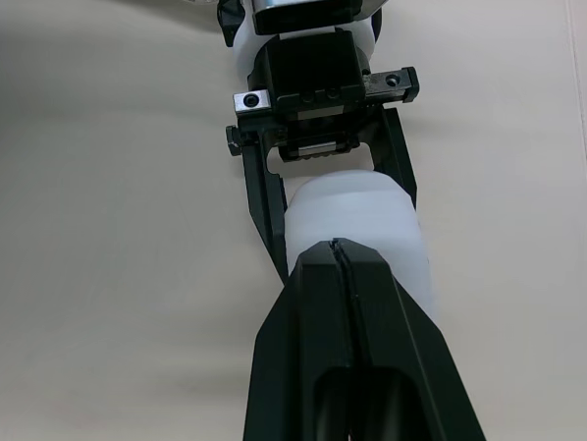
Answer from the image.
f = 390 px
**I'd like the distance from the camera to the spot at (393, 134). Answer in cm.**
16.7 cm.

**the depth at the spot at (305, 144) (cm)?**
18.4 cm.

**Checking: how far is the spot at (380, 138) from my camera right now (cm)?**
17.4 cm.

